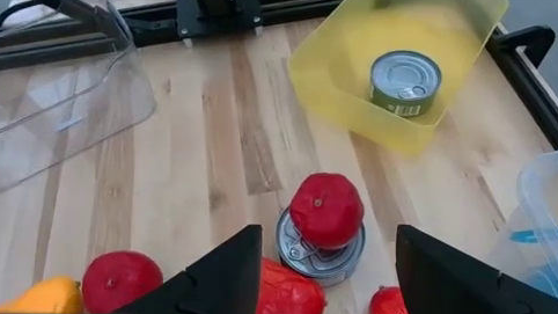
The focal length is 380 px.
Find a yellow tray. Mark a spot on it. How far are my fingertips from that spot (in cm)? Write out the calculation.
Where the fingertips would meet: pixel (330, 241), depth ≈ 10.9 cm
Yellow tray: pixel (410, 11), depth ≈ 57.1 cm
Ahead = object depth − fingertip depth = 57.1 − 10.9 = 46.2 cm
Right of the fingertips ≈ 16.6 cm
Down from the fingertips ≈ -27.2 cm
Straight-line distance = √(ahead² + right² + down²) = √(46.2² + 16.6² + (-27.2)²) = 56.1 cm
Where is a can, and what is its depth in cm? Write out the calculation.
Location: (404, 73)
Edges: (371, 83), (440, 83)
Apparent size = 440 − 371 = 69 px
Actual size ≈ 8.3 cm
Depth = focal length × actual size ÷ apparent size = 380 × 8.3 ÷ 69 = 45.7 cm
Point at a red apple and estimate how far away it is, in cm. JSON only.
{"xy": [122, 274], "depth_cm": 33.0}
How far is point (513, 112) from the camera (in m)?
0.470
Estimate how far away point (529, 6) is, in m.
1.919
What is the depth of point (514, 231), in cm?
30.2
